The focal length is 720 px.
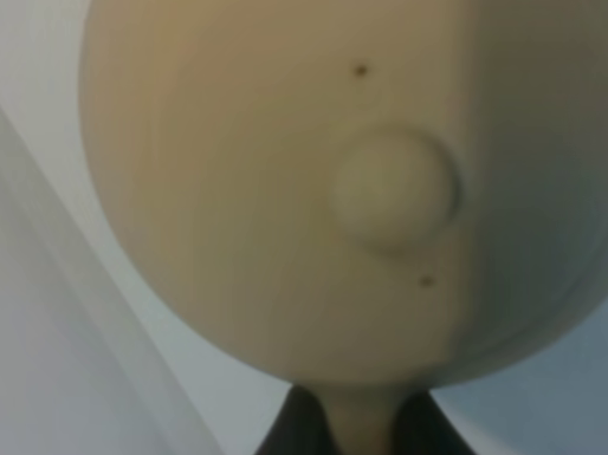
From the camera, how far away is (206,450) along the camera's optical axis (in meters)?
0.36

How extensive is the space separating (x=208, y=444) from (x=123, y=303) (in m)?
0.08

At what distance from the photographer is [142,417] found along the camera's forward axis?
0.37m

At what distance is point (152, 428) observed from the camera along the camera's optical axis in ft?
1.21

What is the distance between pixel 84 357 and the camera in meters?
0.36

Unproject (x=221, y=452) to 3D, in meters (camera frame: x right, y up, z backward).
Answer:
(-0.039, -0.108, -0.351)

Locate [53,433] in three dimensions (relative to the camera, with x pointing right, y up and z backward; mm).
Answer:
(-119, -98, -352)

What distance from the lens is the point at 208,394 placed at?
0.34 m

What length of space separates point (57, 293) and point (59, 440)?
0.07 metres

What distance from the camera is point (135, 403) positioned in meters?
0.37

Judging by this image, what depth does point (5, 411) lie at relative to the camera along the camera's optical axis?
346mm

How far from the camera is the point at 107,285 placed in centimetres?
35.7

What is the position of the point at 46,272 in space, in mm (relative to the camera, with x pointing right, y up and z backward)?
(-127, -22, -364)

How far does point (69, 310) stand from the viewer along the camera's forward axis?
365 millimetres
